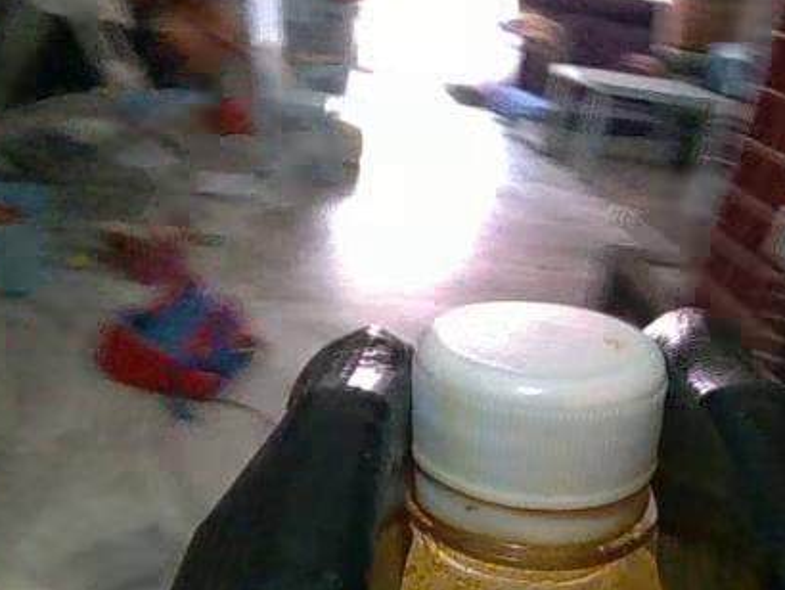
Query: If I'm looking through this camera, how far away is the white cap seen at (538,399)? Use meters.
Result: Approx. 0.076 meters
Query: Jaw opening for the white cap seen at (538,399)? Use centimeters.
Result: Approx. 2.6 centimeters
